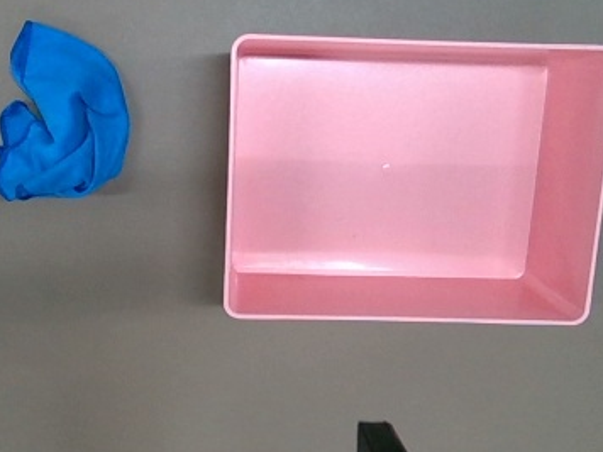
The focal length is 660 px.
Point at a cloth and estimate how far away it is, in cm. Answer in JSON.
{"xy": [65, 139], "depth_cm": 59.9}
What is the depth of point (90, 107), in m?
0.609
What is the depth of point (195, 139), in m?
0.645
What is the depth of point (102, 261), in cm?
66.8
